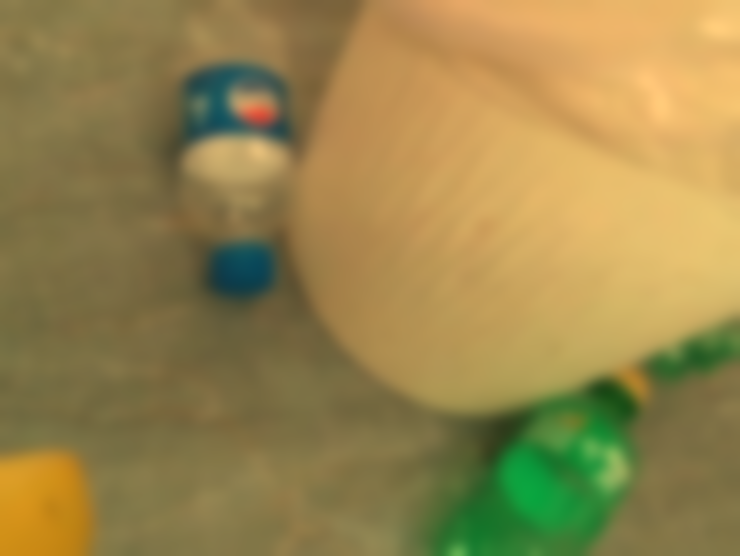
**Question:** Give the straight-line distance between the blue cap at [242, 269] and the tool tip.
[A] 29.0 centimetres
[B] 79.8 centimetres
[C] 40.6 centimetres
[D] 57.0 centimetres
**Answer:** A

